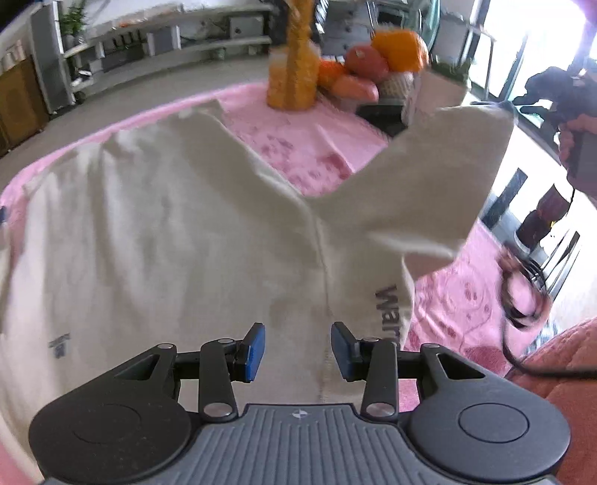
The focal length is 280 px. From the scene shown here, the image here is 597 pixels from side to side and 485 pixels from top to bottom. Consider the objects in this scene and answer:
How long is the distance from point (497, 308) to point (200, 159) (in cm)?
39.6

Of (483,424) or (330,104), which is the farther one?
(330,104)

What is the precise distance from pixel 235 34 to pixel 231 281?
2211 mm

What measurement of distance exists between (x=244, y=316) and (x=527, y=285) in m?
0.323

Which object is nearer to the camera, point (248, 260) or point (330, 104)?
point (248, 260)

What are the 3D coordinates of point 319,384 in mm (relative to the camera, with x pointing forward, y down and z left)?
(189, 88, -13)

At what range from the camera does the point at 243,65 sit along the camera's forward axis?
161.5cm

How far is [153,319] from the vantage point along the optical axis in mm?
205

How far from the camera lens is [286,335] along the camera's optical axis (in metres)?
0.210

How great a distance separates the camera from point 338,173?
32.7 centimetres

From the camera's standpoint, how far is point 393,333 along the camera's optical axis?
0.207m

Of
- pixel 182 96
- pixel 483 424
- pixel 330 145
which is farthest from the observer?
pixel 182 96

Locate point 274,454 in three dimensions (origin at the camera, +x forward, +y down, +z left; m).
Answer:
(0.046, 0.038, 0.005)

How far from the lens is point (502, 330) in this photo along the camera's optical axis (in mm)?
223

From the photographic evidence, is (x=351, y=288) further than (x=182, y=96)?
No

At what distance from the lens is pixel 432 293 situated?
24.4 centimetres

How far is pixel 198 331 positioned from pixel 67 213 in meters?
0.256

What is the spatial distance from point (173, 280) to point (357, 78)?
0.440m

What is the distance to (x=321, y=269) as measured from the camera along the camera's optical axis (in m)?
0.244

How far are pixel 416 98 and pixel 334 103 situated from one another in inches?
5.39

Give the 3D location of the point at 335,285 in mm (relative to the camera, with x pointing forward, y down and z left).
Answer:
(235, 19, -29)

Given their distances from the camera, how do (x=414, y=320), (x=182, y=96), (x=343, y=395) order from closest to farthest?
(x=343, y=395), (x=414, y=320), (x=182, y=96)

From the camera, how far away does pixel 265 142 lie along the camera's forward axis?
35.8cm
